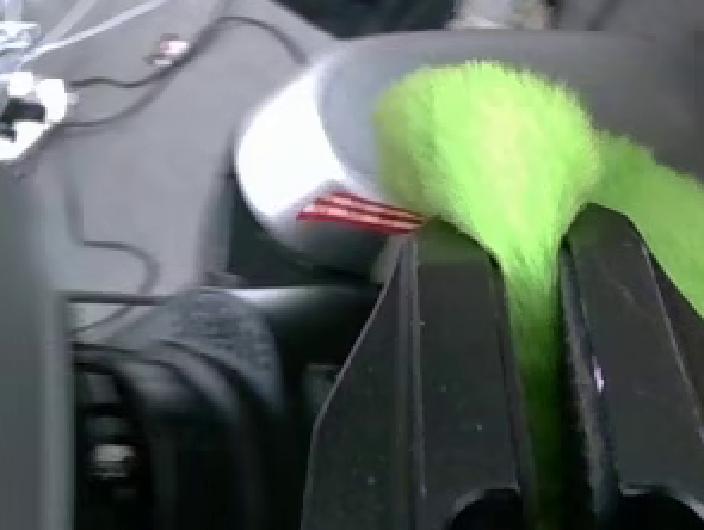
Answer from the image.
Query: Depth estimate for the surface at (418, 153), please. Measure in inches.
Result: 3.6 inches
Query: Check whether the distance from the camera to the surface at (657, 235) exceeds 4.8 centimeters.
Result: yep
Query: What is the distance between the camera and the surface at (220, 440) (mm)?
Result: 220 millimeters
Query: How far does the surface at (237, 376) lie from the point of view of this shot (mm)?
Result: 240 millimeters
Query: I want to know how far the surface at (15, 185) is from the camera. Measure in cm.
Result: 17.9 centimeters
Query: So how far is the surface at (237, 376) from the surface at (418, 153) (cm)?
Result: 15.6 centimeters
